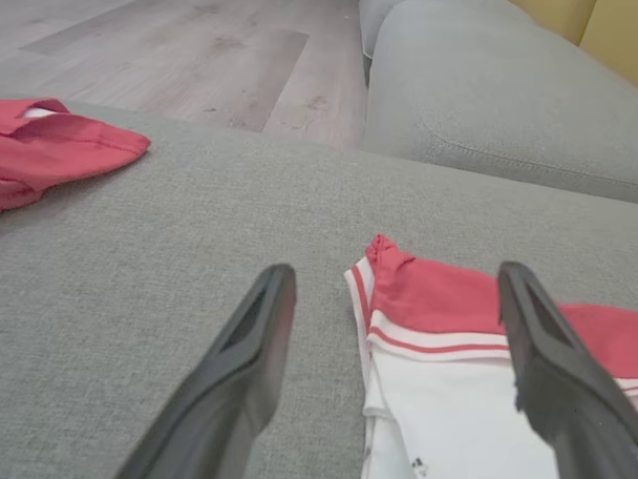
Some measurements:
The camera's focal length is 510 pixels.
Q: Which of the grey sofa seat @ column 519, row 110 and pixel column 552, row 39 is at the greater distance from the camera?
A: Pixel column 552, row 39
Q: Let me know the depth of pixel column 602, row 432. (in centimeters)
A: 6.4 centimeters
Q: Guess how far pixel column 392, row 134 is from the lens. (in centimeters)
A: 71.5 centimeters
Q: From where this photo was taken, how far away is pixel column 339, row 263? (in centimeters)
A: 28.1 centimeters
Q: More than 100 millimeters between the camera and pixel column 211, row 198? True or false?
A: True
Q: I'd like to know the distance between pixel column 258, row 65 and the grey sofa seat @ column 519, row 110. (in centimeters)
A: 129.1 centimeters
